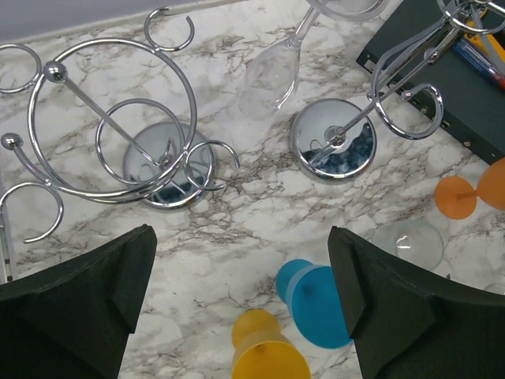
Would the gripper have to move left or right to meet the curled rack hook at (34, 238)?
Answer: I'm going with left.
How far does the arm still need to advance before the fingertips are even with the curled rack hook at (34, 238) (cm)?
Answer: 9 cm in the pointing direction.
